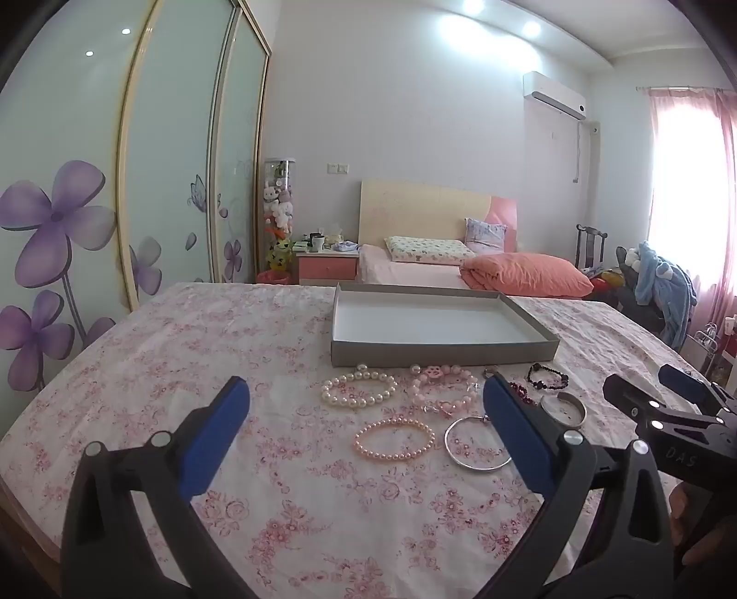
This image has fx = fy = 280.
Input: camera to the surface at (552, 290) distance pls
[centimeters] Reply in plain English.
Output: The surface at (552, 290) lies at roughly 126.0 cm from the camera.
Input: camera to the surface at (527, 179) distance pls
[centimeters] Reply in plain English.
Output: The surface at (527, 179) lies at roughly 229.0 cm from the camera.
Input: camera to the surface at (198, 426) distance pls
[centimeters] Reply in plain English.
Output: The surface at (198, 426) lies at roughly 6.8 cm from the camera.
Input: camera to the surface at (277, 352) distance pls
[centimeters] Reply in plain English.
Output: The surface at (277, 352) lies at roughly 34.4 cm from the camera.
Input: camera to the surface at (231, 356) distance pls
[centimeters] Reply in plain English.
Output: The surface at (231, 356) lies at roughly 32.3 cm from the camera.
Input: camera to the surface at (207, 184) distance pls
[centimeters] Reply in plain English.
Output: The surface at (207, 184) lies at roughly 129.1 cm from the camera.
